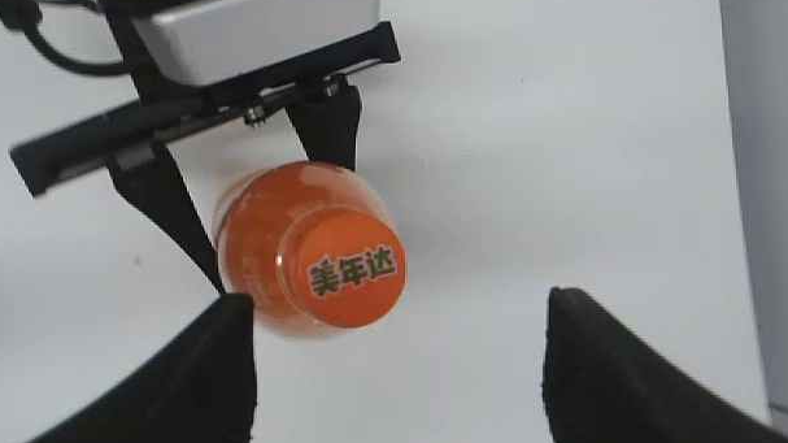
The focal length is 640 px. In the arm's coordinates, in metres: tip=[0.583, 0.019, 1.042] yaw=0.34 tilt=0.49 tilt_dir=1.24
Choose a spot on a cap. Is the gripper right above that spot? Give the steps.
Cap: at (353, 269)
Spot straight below the gripper: (351, 300)
Gap right in the picture ≈ 0.000 m
Gap up in the picture ≈ 0.007 m
Picture right, in the arm's axes = (cos(yaw), sin(yaw)) = (cos(0.34), sin(0.34)) = (0.943, 0.333)
Picture up, in the arm's axes = (-sin(yaw), cos(yaw)) = (-0.333, 0.943)
Move = gap right × picture right + gap up × picture up = 0.000 × (0.943, 0.333) + 0.007 × (-0.333, 0.943) = (-0.002, 0.007) m
New position = tip + move = (0.583, 0.019) + (-0.002, 0.007) = (0.581, 0.026) m
Distance to move = √((-0.002)² + 0.007²) = 0.007 m
Lined up (within 0.02 m)? 0.007 < 0.02, so yes
